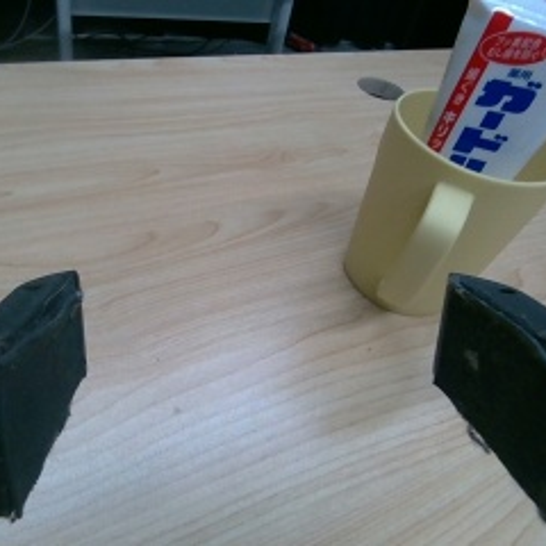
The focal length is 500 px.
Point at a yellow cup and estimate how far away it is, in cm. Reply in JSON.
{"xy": [442, 214], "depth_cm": 20.8}
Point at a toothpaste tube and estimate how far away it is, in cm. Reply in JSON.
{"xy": [538, 51], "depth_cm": 19.3}
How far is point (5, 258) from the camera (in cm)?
26.9
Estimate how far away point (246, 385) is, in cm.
23.9
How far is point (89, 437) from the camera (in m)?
0.21
